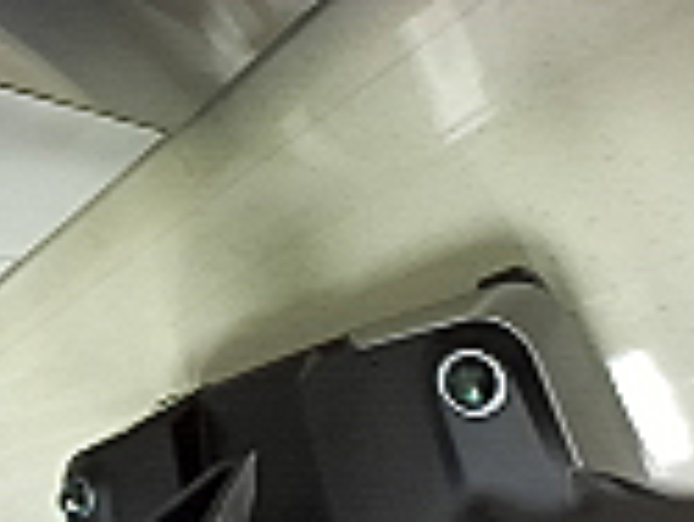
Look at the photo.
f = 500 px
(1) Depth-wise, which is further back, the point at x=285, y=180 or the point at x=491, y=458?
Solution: The point at x=285, y=180.
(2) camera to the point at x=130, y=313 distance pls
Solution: 1.005 m.
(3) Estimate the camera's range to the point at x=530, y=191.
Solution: 0.658 m.
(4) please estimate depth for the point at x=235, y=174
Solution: 0.873 m.
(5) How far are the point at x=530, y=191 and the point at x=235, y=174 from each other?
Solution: 0.487 m.
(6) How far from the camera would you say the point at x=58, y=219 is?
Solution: 1.071 m.
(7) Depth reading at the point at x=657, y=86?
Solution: 0.596 m.
